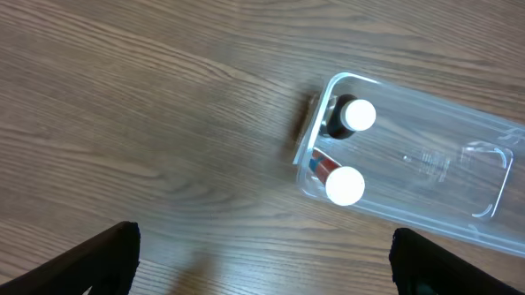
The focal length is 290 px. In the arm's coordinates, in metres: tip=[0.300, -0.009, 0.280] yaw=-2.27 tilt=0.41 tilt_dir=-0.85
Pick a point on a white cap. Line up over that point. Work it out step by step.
White cap: pixel (345, 185)
Spot straight below the gripper: (249, 151)
Offset right in the image ≈ 0.080 m
Offset up in the image ≈ -0.015 m
Image right, in the arm's axes = (cos(yaw), sin(yaw)) = (cos(-2.27), sin(-2.27)) = (-0.644, -0.765)
Image up, in the arm's axes = (-sin(yaw), cos(yaw)) = (0.765, -0.644)
Move = offset right × image right + offset up × image up = 0.080 × (-0.644, -0.765) + (-0.015) × (0.765, -0.644) = (-0.063, -0.052) m
New position = tip + move = (0.300, -0.009) + (-0.063, -0.052) = (0.237, -0.061) m
Distance to move = √((-0.063)² + (-0.052)²) = 0.082 m
Already lined up (within 0.02 m)? 0.082 ≥ 0.02, so no
